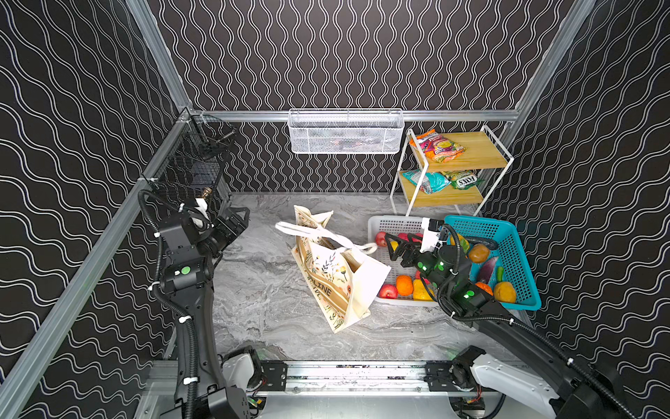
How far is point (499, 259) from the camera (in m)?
1.00
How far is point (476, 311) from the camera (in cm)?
54.4
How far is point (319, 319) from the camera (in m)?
0.87
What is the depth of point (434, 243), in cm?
66.2
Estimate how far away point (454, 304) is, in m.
0.58
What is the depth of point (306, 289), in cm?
93.2
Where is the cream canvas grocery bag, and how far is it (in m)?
(343, 286), 0.746 m
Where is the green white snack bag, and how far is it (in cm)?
(461, 180), 101.7 cm
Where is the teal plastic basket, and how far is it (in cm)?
(503, 233), 101.1 cm
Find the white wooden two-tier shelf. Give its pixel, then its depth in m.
(434, 177), 1.017 m
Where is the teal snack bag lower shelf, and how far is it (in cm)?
(431, 182), 101.8 cm
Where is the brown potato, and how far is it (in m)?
(478, 253), 0.966 m
